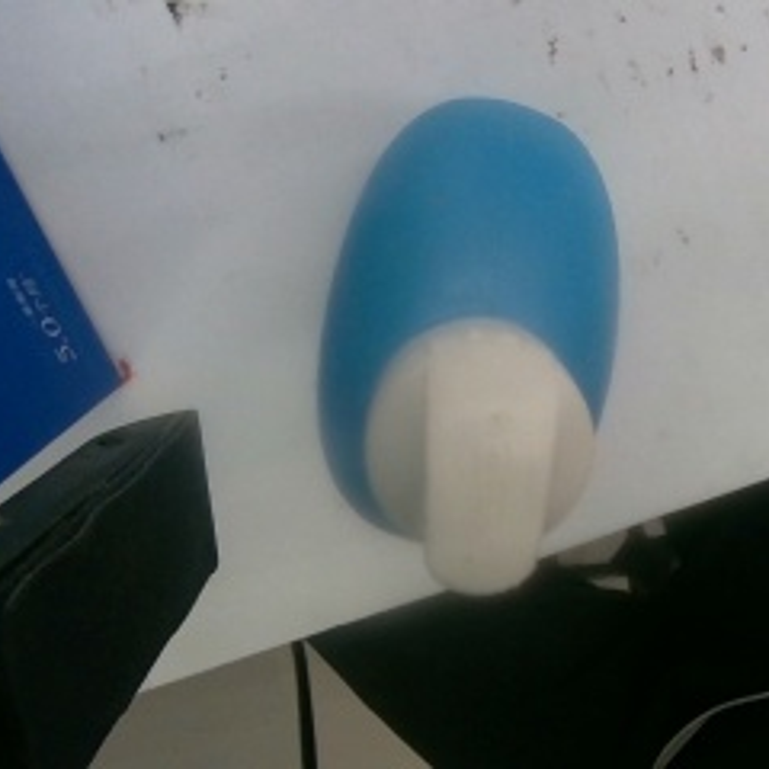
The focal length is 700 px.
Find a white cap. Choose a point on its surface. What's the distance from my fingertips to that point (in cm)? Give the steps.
Where the fingertips would meet: pixel (540, 424), depth ≈ 11.2 cm
White cap: pixel (479, 440), depth ≈ 9.1 cm
Forward = object depth − fingertip depth = 9.1 − 11.2 = -2.1 cm
Right of the fingertips ≈ -1.0 cm
Down from the fingertips ≈ 0.1 cm
Distance = √(forward² + right² + down²) = √((-2.1)² + (-1.0)² + 0.1²) = 2.3 cm
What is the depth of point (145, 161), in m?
0.254
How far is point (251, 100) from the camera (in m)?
0.251
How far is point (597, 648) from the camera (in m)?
0.497
